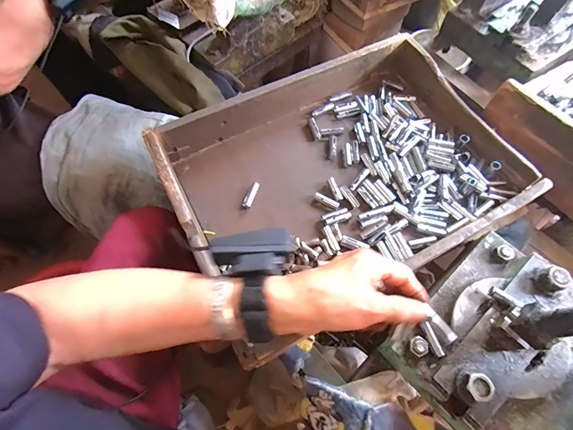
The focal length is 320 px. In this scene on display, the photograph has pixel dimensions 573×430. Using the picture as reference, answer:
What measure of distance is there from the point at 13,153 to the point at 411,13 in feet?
4.461

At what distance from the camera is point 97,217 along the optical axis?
1.827 feet

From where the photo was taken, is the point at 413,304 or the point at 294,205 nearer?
the point at 413,304

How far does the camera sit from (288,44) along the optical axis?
71.6cm

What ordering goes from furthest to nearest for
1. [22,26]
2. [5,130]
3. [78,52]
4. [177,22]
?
1. [78,52]
2. [177,22]
3. [5,130]
4. [22,26]

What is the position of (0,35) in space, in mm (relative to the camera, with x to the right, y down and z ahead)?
(-393, -246, 436)

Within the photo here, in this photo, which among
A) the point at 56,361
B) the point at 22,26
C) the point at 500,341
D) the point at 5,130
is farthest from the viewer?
the point at 5,130

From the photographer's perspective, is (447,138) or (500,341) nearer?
(500,341)

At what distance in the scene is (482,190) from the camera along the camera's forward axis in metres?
0.445

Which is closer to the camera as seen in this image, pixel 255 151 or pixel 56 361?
pixel 56 361

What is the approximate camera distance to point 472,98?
637 millimetres

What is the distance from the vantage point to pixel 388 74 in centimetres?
57.5

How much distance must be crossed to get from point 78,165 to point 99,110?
10.4 centimetres

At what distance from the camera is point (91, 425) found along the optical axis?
241 millimetres

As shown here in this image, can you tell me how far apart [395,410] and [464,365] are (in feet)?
0.299

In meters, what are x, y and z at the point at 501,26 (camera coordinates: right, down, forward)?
(0.422, -0.370, 0.622)

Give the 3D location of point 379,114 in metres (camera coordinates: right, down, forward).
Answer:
(0.153, -0.165, 0.522)

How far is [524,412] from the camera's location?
32.3 centimetres

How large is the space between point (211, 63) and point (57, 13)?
256 mm

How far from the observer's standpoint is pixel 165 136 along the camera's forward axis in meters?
0.433

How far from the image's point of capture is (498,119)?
1.707 ft

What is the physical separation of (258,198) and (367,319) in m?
0.252

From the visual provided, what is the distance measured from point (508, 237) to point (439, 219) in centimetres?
11.2
